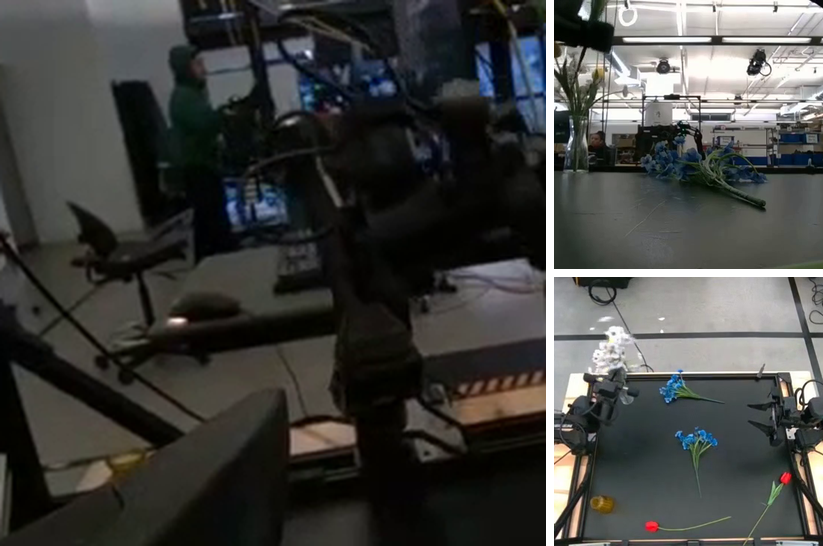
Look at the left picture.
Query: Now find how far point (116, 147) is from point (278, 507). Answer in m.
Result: Somewhere around 6.150m.
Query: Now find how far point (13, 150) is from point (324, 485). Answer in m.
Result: Somewhere around 5.790m.
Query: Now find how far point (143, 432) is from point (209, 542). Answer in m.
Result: Somewhere around 0.709m.
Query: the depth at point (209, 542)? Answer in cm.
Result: About 7.5cm.
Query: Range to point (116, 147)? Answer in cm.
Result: Close to 605.5cm.
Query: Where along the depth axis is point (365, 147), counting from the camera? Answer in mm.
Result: Depth: 576mm.
